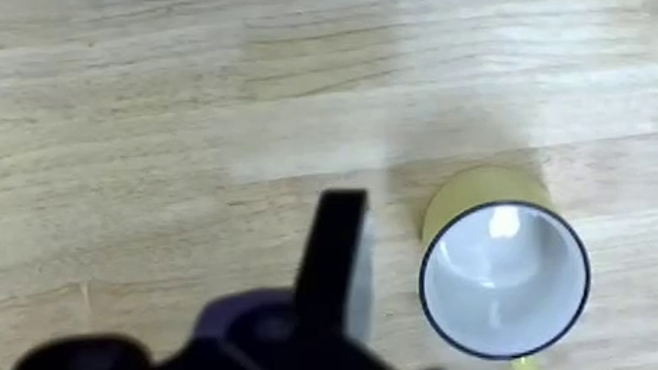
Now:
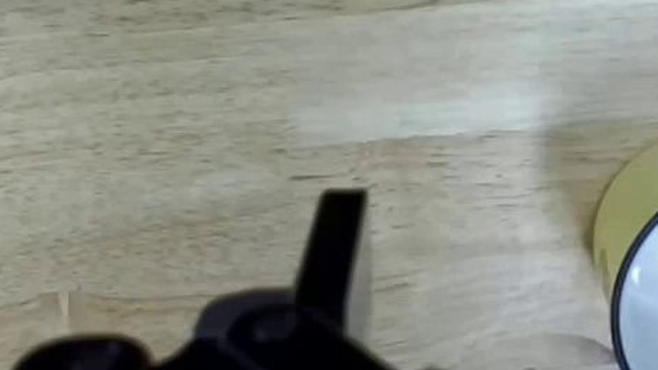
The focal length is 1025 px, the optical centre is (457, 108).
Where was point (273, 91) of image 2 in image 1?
[213, 151]
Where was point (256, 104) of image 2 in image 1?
[203, 159]
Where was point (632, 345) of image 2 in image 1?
[432, 297]
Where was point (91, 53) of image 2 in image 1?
[94, 132]
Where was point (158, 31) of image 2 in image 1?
[137, 116]
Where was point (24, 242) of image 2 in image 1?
[56, 252]
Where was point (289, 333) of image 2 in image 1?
on the gripper
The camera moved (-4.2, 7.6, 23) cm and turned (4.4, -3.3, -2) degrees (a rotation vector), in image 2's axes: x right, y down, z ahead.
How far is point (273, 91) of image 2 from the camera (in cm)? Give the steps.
In image 1: (213, 151)
Lens distortion: small
Corrected for the turn = (213, 151) rotated by (-4.4, 3.3, 2) degrees = (271, 222)
Shift in y = 222 - 91 = 131 px
Pixels from centre = 222 - 108 = 114 px
Depth = (focal length * move down - pixels from centre * move ahead) / shift = (1025 * 7.6 - 114 * 23) / 131 = (7790 - 2622) / 131 = 5168 / 131 = 39.5 cm
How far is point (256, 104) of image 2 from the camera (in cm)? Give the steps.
In image 1: (203, 159)
Lens distortion: small
Corrected for the turn = (203, 159) rotated by (-4.4, 3.3, 2) degrees = (260, 229)
Shift in y = 229 - 104 = 125 px
Pixels from centre = 229 - 108 = 121 px
Depth = (focal length * move down - pixels from centre * move ahead) / shift = (1025 * 7.6 - 121 * 23) / 125 = (7790 - 2783) / 125 = 5007 / 125 = 40.1 cm
